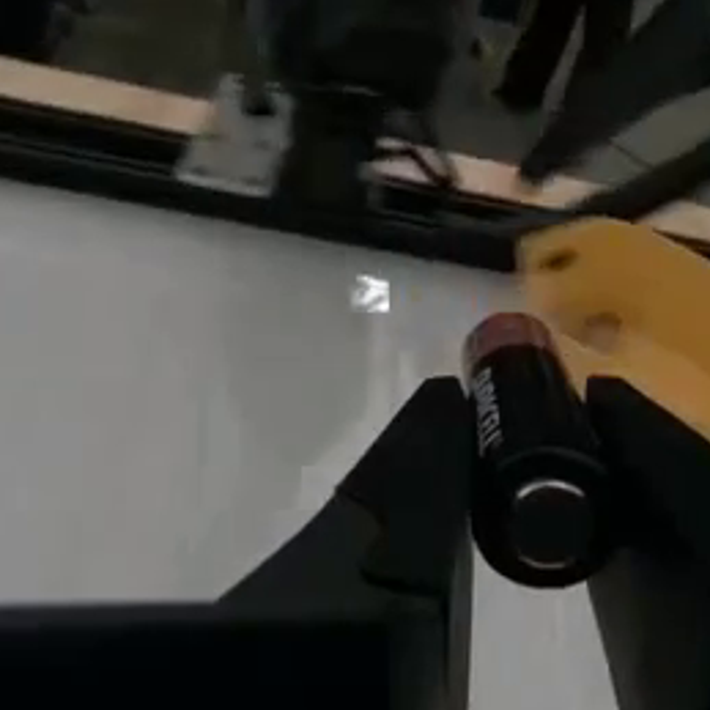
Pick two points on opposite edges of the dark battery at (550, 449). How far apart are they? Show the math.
Actual size ≈ 1.2 cm
Endpoints: (474, 453), (600, 447)
Size in pixels = √((600 − 474)² + (453 − 447)²) = 126 px
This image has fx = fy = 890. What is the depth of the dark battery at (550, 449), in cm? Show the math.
Depth = focal length × actual size ÷ size in pixels = 890 × 1.2 ÷ 126 = 8.5 cm
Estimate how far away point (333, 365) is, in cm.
41.1
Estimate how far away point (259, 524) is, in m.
0.319
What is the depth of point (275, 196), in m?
0.504
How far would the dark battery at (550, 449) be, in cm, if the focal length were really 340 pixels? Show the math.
Depth = focal length × actual size ÷ size in pixels = 340 × 1.2 ÷ 126 = 3.2 cm
